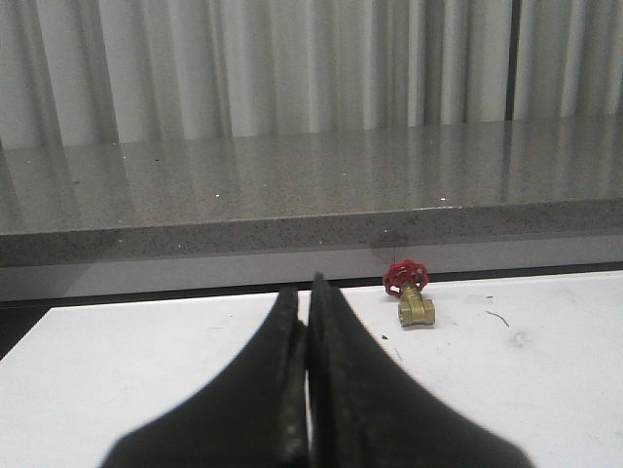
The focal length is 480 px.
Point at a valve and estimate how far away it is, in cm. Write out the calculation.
Location: (405, 278)
Opposite edges: (402, 262), (414, 323)
Size in the image = sqrt((414 - 402)**2 + (323 - 262)**2) = 62 px
True size ~ 7.0 cm
Depth = focal length * true size / size in the image = 480 * 7.0 / 62 = 54.2 cm
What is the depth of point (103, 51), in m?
1.128
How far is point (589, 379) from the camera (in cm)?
40.4
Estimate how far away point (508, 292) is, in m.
0.553
